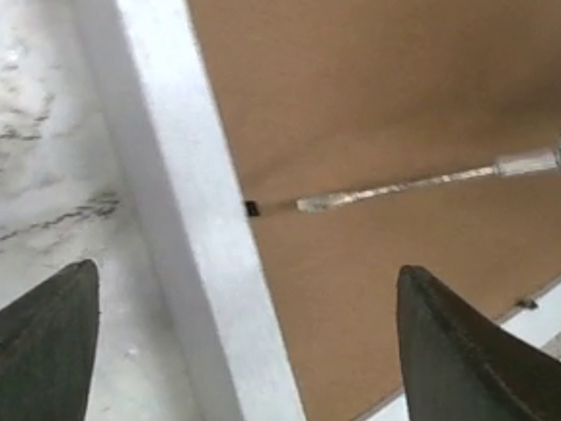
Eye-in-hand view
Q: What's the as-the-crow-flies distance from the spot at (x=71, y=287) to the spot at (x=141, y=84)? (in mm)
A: 63 mm
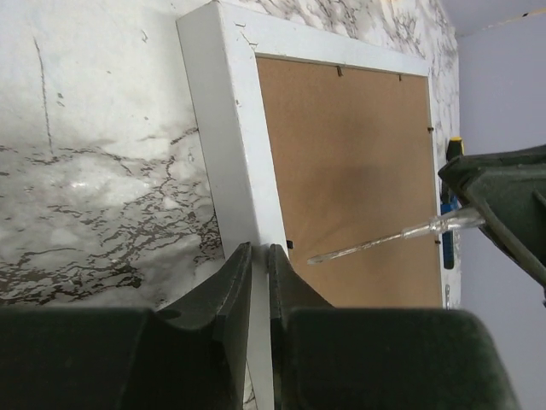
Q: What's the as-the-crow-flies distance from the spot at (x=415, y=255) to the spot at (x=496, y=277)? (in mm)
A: 450 mm
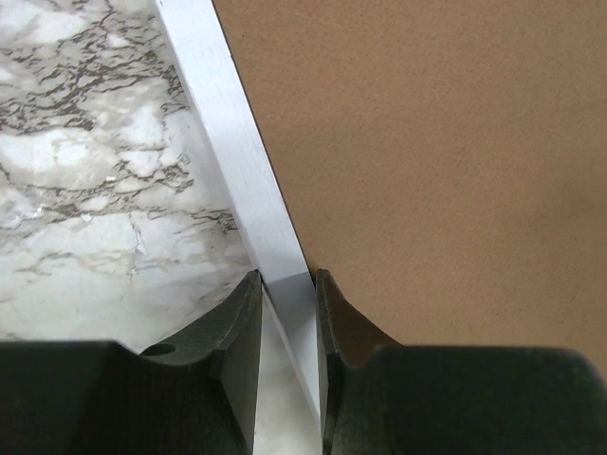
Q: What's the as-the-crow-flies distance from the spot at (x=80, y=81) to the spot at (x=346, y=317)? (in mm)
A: 130 mm
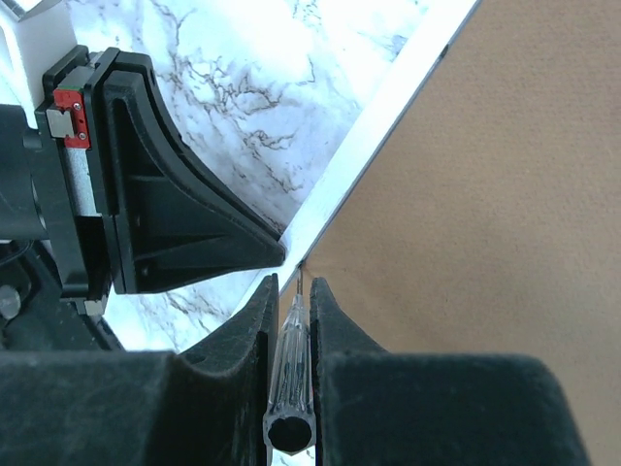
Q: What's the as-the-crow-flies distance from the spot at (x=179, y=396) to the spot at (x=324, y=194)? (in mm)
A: 173 mm
